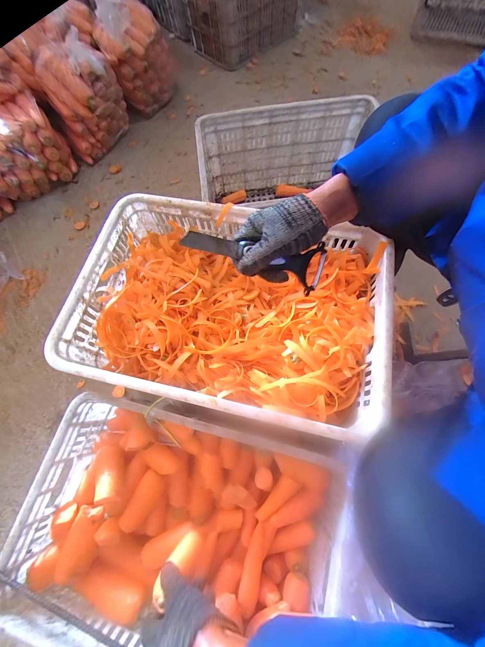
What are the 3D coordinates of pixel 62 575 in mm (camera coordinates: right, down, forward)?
(-300, 420, 417)

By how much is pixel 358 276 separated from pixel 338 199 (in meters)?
0.28

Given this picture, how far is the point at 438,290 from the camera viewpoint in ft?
2.53

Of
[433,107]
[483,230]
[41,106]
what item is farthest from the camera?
[41,106]

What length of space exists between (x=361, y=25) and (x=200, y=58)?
97.3cm

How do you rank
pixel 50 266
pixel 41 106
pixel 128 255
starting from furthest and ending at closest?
pixel 41 106 → pixel 50 266 → pixel 128 255

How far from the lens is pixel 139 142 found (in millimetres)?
1177

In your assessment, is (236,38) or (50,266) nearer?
(50,266)

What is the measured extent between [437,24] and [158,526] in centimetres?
234.9

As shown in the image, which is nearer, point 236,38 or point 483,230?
point 483,230

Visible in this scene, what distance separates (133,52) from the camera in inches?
48.49

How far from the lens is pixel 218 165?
0.87 metres

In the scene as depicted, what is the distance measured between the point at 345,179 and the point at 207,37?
2.26 metres

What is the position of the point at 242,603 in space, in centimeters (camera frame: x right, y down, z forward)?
(0.0, 49.8, 44.4)

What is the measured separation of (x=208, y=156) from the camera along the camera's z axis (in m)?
0.82

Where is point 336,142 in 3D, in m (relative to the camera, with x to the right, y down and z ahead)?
(0.302, -0.584, 0.804)

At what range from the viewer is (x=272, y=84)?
123.2 cm

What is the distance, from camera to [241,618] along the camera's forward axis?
43.2 centimetres

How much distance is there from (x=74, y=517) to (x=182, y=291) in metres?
0.49

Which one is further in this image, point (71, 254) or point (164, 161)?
point (164, 161)

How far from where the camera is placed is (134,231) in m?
0.65

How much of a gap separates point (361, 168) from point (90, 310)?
0.56m

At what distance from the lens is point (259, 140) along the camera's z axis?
797 mm
